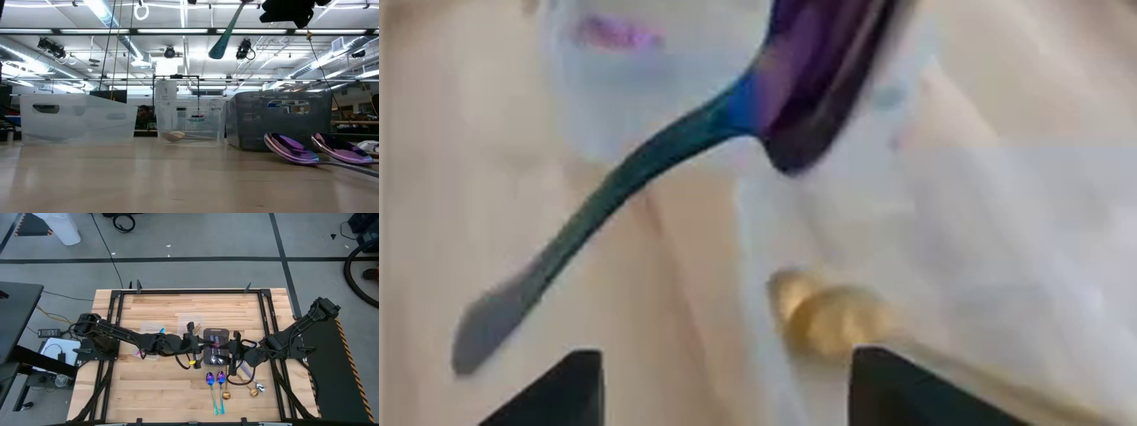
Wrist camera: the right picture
(1) Let me know the depth of the gold spoon at (x=825, y=313). Answer in m. Reply in plain English.
Solution: 0.377 meters from the camera.
(2) I want to know how far point (x=758, y=349) is from the camera. Answer in m. Reply in plain English.
Solution: Close to 0.383 meters.
(3) Relative to point (x=1009, y=321), how far back does point (x=918, y=86) sit (m)? Reply in plain English.
Solution: Something like 0.134 meters.
(4) Guess how far point (x=967, y=362) is from the lens. Answer in m. Reply in plain English.
Solution: I'd estimate 0.391 meters.
